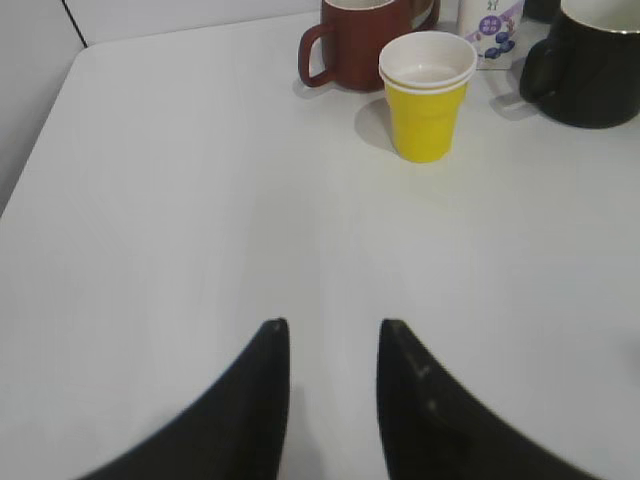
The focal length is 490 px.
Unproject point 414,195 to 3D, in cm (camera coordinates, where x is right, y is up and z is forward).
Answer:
(7.5, 2.2, 39.0)

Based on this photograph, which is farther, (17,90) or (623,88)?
(17,90)

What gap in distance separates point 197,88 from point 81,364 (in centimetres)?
31.2

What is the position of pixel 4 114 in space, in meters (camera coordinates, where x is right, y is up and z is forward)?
(-0.319, 0.111, 0.503)

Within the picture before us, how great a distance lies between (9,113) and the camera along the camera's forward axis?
51.0 centimetres

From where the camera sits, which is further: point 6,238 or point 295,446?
point 6,238

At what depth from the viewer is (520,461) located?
6.5cm

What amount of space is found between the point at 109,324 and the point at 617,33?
41.3 centimetres

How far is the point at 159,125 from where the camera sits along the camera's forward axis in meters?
0.490

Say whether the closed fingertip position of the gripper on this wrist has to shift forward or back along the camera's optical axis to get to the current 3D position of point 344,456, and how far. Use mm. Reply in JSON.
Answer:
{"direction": "forward", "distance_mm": 150}

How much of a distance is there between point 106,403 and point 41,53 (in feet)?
1.413

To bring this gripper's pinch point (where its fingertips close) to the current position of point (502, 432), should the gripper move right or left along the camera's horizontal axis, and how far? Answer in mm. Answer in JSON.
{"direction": "right", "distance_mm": 24}

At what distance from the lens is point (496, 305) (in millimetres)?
318

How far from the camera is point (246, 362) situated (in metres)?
0.094

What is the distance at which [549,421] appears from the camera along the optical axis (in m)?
0.269

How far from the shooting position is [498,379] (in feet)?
0.942

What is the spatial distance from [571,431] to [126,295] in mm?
295

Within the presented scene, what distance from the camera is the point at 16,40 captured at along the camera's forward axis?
51.9 centimetres

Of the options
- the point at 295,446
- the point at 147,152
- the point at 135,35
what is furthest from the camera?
the point at 135,35

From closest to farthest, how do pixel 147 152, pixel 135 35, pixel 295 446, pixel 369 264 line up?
pixel 295 446, pixel 369 264, pixel 147 152, pixel 135 35

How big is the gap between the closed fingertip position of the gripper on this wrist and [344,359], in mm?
193

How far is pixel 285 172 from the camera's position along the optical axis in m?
0.424

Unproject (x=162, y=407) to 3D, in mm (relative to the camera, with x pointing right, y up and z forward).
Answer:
(-95, -111, 300)

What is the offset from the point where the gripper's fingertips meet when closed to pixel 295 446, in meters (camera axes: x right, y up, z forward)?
(-0.016, -0.089, 0.156)

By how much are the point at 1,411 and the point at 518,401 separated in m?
0.312

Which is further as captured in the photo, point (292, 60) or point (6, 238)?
point (292, 60)

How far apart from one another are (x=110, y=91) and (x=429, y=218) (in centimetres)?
38.2
